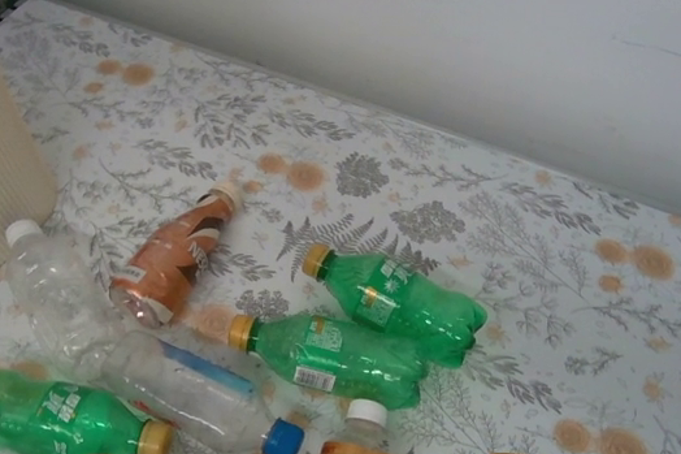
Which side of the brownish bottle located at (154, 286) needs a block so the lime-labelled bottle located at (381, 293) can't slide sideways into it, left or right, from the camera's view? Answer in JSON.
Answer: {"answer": "right"}
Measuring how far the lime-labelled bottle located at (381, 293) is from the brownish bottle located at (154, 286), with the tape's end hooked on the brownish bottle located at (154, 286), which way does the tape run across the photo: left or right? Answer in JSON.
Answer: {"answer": "right"}
